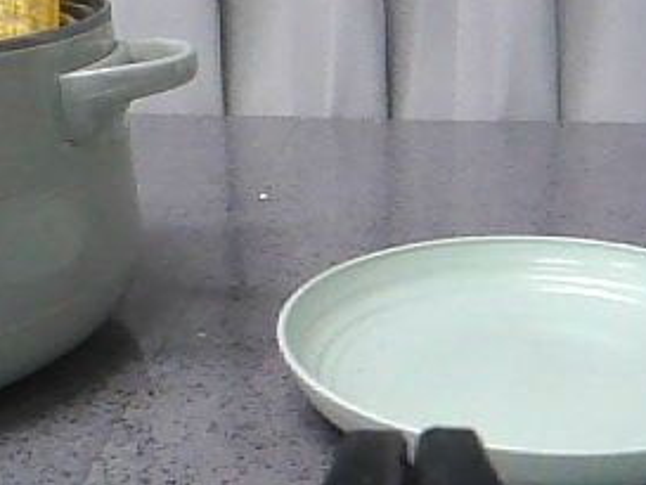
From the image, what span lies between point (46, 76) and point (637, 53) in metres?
0.559

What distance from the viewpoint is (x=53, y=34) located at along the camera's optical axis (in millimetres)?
424

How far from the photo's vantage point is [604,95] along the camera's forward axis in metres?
0.876

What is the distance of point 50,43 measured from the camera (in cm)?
42.1

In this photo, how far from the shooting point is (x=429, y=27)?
87.8 cm

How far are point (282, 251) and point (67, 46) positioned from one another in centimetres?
20.9

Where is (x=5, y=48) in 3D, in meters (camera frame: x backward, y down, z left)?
(-0.406, -0.065, 0.106)

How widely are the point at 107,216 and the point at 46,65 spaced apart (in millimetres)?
68

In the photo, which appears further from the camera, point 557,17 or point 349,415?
point 557,17

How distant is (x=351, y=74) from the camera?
0.882 metres

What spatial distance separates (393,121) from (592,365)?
453 millimetres

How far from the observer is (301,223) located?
0.654 meters

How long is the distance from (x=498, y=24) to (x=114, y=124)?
0.462 metres

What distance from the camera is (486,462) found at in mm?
108

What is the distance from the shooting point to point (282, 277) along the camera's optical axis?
57.3cm

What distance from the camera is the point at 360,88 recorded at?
2.907 ft

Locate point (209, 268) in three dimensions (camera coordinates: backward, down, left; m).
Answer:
(-0.586, 0.013, 0.056)

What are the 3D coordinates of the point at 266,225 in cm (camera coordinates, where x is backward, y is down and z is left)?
(-65.1, -0.9, 3.1)

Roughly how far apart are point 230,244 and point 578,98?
1.218 feet
